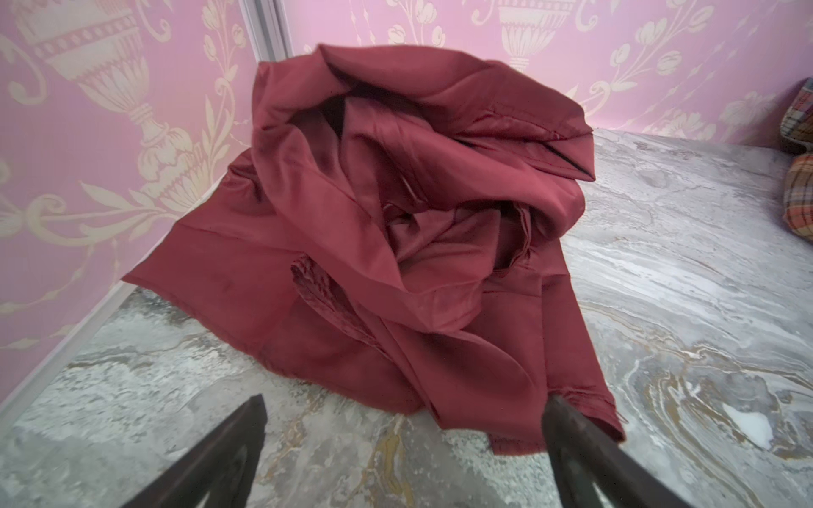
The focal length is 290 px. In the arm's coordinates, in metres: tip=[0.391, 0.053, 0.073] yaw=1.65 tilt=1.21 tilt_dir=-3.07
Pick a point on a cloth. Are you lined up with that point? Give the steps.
Cloth: pixel (368, 260)
Where the gripper would land if it went straight down: (396, 452)
Gap right in the image ≈ -0.013 m
Gap up in the image ≈ 0.046 m
Image right, in the arm's axes = (cos(yaw), sin(yaw)) = (cos(1.65), sin(1.65)) = (-0.079, 0.997)
Image up, in the arm's axes = (-sin(yaw), cos(yaw)) = (-0.997, -0.079)
Move = gap right × image right + gap up × image up = -0.013 × (-0.079, 0.997) + 0.046 × (-0.997, -0.079) = (-0.045, -0.017) m
Goal = tip + move = (0.391, 0.053) + (-0.045, -0.017) = (0.346, 0.036) m
Length of the move = √((-0.045)² + (-0.017)²) = 0.048 m
Lined up (within 0.02 m)? 0.048 ≥ 0.02, so no
